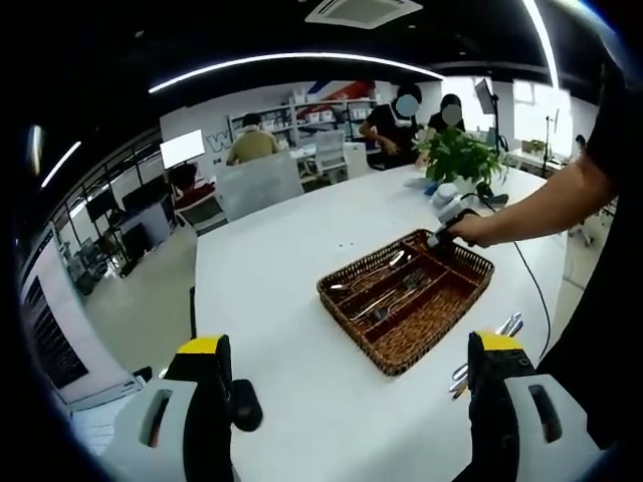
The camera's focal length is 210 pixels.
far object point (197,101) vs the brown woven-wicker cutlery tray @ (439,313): point (197,101)
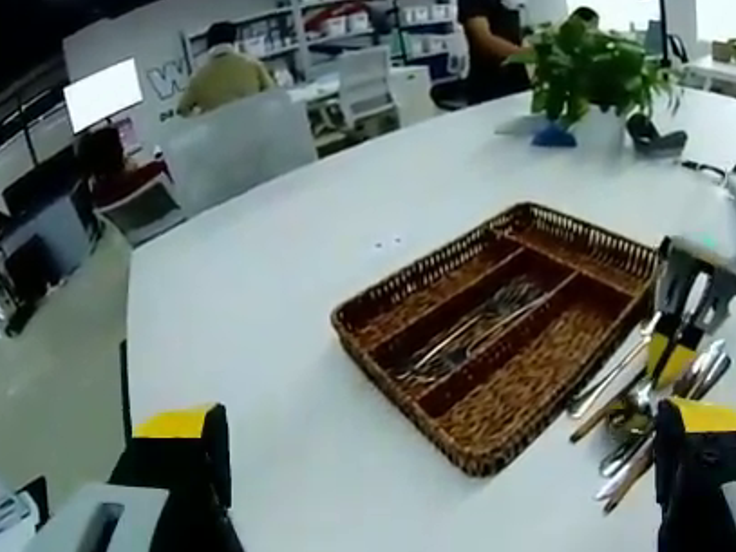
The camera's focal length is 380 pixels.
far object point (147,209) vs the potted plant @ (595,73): point (147,209)
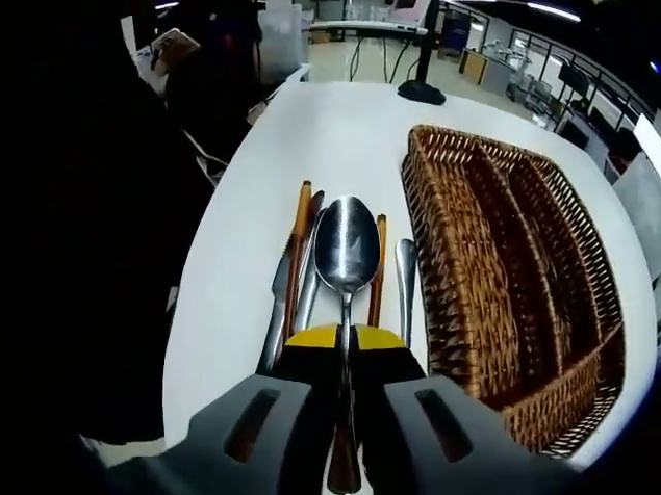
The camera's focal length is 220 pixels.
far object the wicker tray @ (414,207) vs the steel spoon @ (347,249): the wicker tray
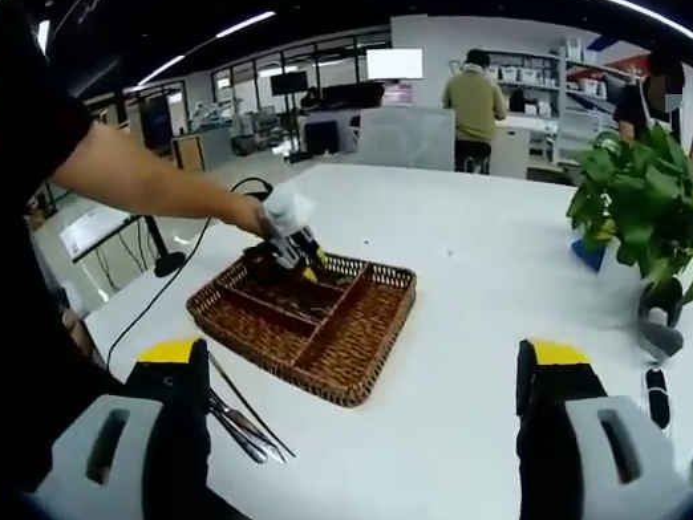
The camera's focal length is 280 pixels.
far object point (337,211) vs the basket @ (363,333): point (337,211)
